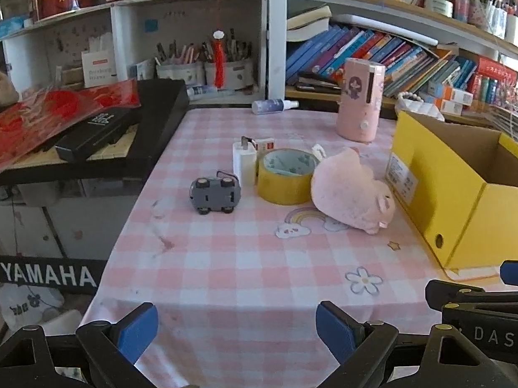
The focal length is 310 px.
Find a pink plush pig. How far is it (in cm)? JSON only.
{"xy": [352, 193], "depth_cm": 32.9}
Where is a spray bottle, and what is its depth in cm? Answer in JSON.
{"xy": [274, 105], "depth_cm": 67.6}
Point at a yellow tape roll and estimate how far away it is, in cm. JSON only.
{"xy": [284, 175], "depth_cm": 41.0}
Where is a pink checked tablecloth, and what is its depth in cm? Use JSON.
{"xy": [237, 260], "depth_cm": 31.9}
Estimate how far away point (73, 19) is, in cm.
72.4
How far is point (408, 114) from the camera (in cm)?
39.2
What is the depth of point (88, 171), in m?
0.508
